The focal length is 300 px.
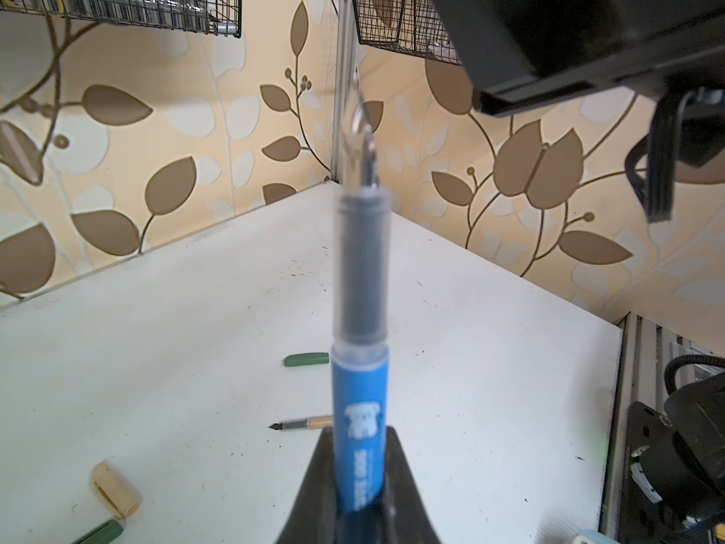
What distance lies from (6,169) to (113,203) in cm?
11.9

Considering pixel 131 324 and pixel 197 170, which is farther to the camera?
pixel 197 170

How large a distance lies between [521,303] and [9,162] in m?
0.78

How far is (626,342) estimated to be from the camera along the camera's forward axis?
1.671 feet

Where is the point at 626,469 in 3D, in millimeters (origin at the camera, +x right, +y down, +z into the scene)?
(301, 210, 348)

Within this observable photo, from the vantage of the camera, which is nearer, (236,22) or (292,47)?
(236,22)

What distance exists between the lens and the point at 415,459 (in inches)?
13.20

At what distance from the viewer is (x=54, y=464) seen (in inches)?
11.50

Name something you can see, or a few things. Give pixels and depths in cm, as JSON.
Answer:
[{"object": "blue pen", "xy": [359, 424], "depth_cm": 6.1}]

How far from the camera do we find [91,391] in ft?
1.14

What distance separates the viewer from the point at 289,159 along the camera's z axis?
2.392 ft

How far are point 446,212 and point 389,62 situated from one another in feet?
1.11

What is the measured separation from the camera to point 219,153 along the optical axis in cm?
58.9

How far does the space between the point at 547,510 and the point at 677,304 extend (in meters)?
0.44

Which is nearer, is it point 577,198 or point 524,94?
point 524,94

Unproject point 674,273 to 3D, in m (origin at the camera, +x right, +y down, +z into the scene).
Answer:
(0.520, 0.002, 0.508)

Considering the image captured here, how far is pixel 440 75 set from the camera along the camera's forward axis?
2.031ft

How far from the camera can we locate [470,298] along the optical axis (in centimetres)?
54.1
